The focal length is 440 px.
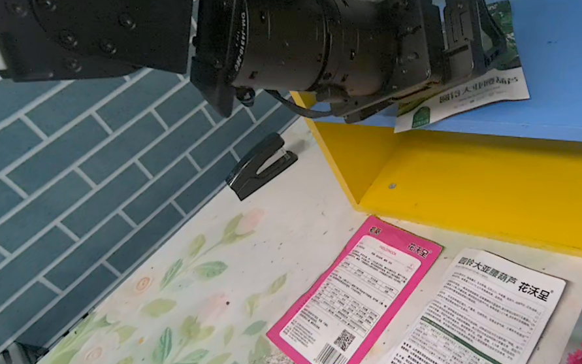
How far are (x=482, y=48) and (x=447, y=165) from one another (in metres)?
0.262

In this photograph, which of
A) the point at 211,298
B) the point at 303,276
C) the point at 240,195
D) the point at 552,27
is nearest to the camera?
the point at 552,27

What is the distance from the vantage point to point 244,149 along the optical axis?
0.842 metres

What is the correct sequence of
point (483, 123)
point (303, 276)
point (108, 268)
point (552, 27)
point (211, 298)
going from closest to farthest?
point (483, 123) → point (552, 27) → point (303, 276) → point (211, 298) → point (108, 268)

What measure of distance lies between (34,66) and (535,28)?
0.379 m

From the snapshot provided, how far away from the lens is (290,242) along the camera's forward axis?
22.57 inches

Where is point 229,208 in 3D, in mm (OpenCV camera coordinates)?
(-81, 38, 697)

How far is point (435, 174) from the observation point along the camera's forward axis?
1.687 feet

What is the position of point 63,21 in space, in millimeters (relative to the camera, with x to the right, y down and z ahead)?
(-91, -62, 222)

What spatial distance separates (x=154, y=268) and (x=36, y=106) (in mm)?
238

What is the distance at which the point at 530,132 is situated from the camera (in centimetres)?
30.2

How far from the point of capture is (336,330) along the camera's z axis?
1.439 ft

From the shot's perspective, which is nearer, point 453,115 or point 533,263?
point 453,115

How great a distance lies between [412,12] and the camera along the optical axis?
0.267 metres

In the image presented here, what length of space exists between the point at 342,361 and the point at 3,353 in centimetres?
52.0

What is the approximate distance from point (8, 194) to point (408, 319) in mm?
540

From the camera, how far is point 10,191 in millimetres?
676

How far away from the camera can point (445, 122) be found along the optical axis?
1.136ft

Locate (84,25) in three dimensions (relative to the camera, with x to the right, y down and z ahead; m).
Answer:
(-0.083, -0.062, 0.223)

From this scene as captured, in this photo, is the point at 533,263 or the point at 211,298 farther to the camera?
the point at 211,298

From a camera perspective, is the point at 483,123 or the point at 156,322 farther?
the point at 156,322

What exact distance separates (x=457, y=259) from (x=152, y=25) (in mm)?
331

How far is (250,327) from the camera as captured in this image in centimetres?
50.6
